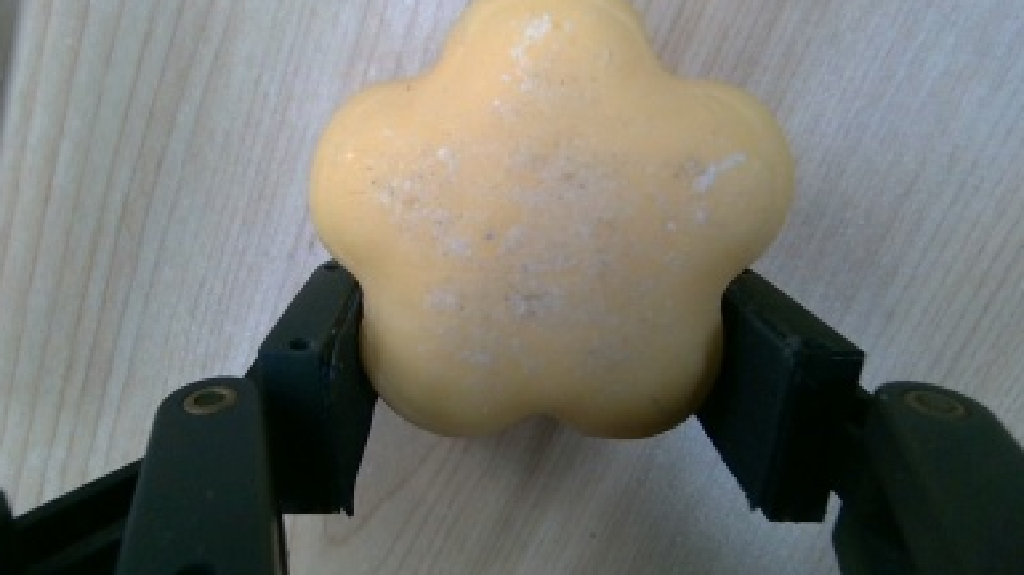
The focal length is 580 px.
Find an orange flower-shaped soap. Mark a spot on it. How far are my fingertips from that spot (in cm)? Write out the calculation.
Where the fingertips would meet: at (522, 298), depth ≈ 11.2 cm
Orange flower-shaped soap: at (551, 185), depth ≈ 6.4 cm
Ahead = object depth - fingertip depth = 6.4 - 11.2 = -4.8 cm
Right of the fingertips ≈ -0.1 cm
Down from the fingertips ≈ -1.3 cm
Total distance = sqrt(ahead^2 + right^2 + down^2) = sqrt((-4.8)^2 + (-0.1)^2 + (-1.3)^2) = 5.0 cm
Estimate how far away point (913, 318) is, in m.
0.103
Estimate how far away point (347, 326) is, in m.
0.074
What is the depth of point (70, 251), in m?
0.112
